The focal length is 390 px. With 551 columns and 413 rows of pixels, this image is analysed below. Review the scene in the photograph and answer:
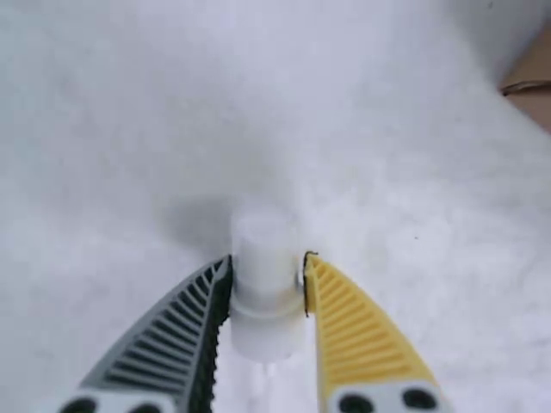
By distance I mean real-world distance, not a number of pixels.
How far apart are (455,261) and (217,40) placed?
13.3 cm

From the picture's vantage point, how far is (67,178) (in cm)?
16.0

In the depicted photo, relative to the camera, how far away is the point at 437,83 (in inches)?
5.94

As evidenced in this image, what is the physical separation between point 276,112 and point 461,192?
0.270 ft

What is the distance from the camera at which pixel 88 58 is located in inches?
5.85

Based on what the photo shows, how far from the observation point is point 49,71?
0.150 meters

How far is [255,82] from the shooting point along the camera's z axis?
151 millimetres

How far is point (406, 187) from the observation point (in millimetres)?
160

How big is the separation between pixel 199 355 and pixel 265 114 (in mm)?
96

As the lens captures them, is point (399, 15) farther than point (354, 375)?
Yes

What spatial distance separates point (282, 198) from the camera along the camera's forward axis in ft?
0.532

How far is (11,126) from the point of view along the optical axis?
15.1 cm

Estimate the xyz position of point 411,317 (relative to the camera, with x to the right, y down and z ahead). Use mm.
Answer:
(60, 48, 173)

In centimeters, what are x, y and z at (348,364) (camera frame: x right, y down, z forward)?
(1.6, 3.5, 8.8)

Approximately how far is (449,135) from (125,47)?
0.428ft

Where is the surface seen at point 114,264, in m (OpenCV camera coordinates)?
(-0.071, 0.025, 0.171)

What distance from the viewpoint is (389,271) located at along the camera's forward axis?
169 mm

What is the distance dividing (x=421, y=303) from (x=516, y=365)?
0.057m

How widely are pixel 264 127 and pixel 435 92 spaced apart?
6.8 centimetres

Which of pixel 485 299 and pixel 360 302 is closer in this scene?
pixel 360 302

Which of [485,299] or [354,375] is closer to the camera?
[354,375]
